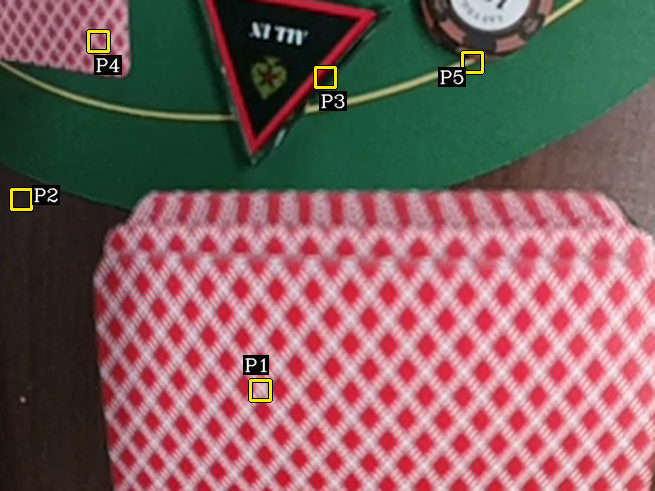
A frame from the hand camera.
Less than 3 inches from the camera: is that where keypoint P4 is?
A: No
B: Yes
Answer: A
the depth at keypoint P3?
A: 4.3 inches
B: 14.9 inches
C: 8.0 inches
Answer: C
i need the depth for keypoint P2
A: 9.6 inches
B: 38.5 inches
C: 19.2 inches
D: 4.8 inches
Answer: A
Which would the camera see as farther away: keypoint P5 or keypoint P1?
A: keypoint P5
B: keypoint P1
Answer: A
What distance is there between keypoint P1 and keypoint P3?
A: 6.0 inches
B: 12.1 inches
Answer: A
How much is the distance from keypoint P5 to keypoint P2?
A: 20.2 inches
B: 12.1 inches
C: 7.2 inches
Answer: C
